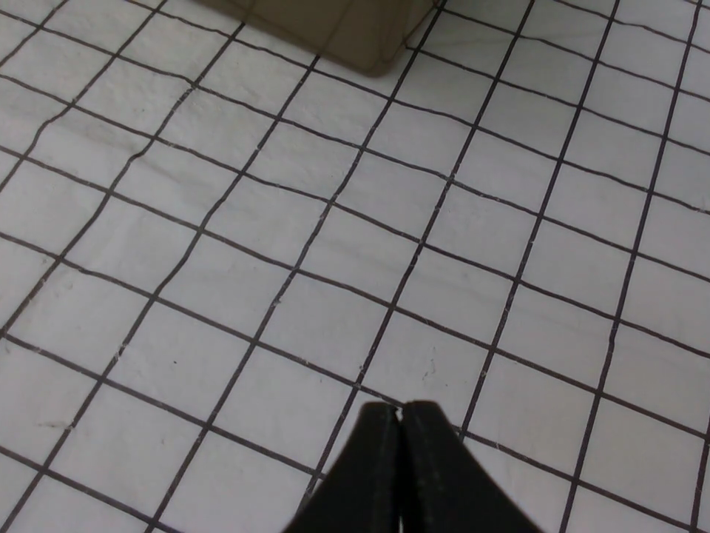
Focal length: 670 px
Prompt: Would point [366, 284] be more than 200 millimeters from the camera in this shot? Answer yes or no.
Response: yes

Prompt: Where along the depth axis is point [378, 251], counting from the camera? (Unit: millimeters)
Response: 316 millimeters

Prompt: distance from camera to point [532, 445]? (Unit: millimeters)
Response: 274 millimeters

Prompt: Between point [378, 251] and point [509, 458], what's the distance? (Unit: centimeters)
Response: 11.0 centimeters

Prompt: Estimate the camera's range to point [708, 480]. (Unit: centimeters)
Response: 27.0 centimeters

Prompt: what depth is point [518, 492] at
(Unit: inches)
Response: 10.4 inches

